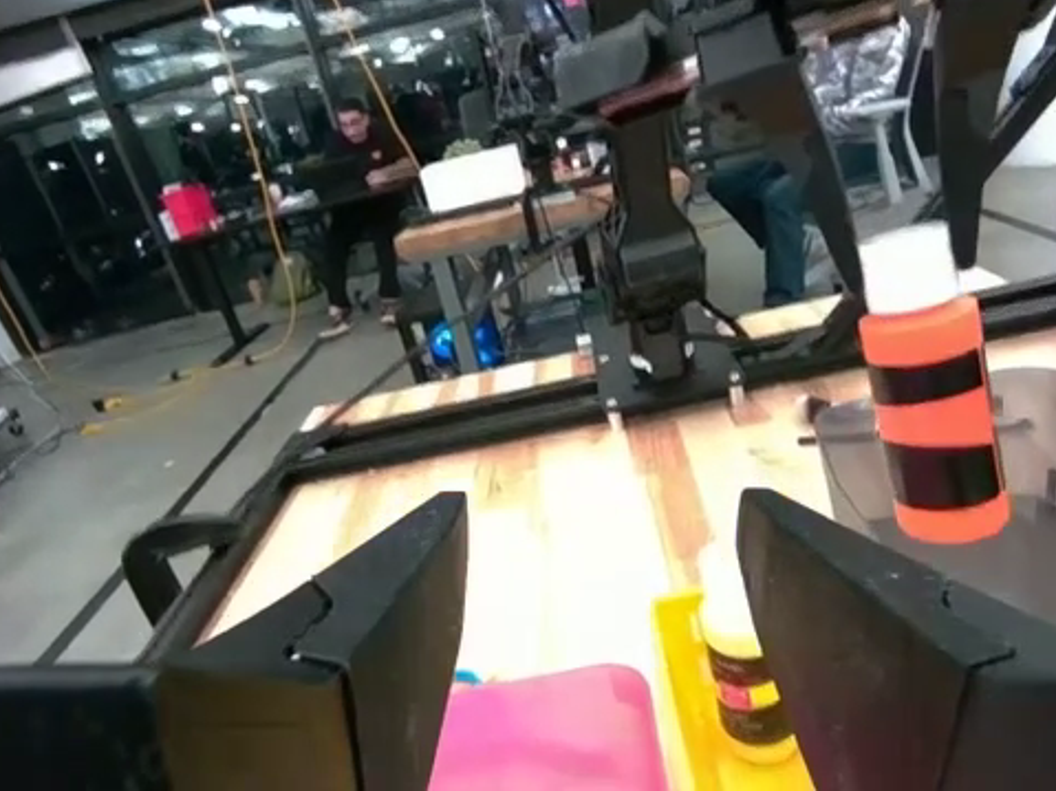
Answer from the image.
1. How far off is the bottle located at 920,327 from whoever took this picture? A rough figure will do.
21 centimetres
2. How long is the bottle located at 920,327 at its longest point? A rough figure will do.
10 centimetres
